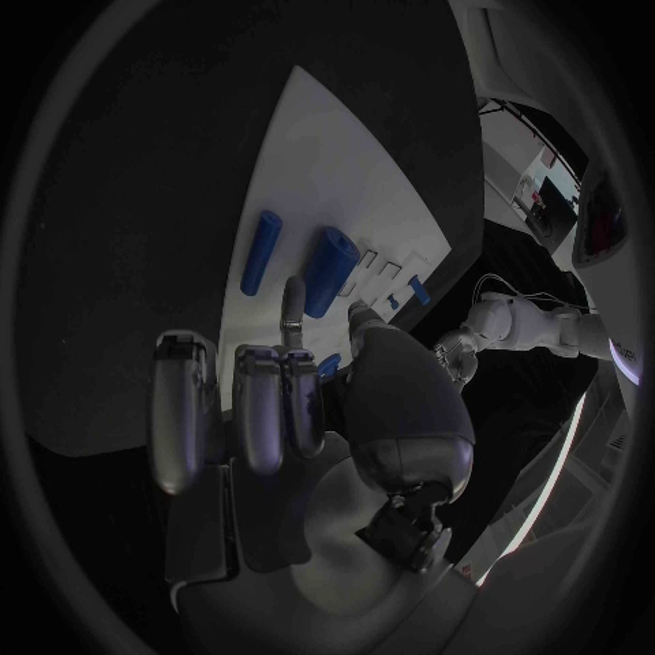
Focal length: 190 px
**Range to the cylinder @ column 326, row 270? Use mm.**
Maybe 137 millimetres.

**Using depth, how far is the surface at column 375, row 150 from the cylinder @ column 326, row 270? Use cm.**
It comes to 8.3 centimetres.

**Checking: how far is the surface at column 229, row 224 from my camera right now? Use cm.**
Approximately 10.1 centimetres.

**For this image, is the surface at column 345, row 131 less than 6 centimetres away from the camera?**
No

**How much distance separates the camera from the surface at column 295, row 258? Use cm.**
About 14.5 centimetres from the camera.

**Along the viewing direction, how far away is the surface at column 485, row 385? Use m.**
I'd say 0.794 metres.

